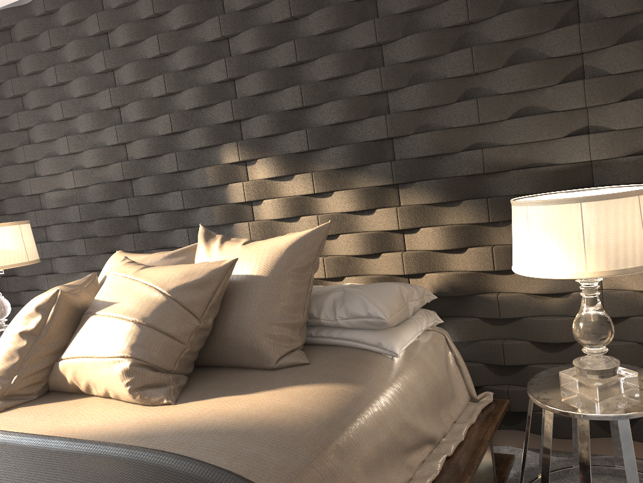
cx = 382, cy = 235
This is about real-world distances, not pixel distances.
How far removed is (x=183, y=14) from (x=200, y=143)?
2.06 feet

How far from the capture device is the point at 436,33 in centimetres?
223

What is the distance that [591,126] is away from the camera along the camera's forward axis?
6.80 ft

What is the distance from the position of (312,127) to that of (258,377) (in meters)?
1.22

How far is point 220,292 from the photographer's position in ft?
6.21

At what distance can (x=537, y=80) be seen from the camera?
209 centimetres

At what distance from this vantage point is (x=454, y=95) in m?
2.24

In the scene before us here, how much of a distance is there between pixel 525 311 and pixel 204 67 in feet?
6.34

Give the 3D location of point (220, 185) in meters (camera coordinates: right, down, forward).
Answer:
(-0.83, -0.26, 2.82)

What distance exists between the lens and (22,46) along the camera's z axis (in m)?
3.27

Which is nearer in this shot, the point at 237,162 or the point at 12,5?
the point at 237,162

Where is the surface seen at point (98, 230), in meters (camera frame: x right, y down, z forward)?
(-1.65, -0.03, 3.20)

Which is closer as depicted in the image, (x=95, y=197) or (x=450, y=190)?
(x=450, y=190)

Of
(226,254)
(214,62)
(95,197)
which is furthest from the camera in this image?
(95,197)

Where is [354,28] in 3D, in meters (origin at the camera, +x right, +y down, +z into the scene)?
(-0.12, -0.89, 2.39)

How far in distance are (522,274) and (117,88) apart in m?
2.44

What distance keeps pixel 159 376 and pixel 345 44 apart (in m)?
1.55

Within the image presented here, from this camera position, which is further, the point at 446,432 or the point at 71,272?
the point at 71,272

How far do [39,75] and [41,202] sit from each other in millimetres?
760

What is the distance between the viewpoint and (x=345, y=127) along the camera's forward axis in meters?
2.48

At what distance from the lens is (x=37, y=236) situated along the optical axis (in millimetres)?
3456

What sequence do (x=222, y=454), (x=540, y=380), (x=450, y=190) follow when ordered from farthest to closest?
(x=450, y=190), (x=540, y=380), (x=222, y=454)

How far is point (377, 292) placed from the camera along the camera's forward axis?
2.13 meters
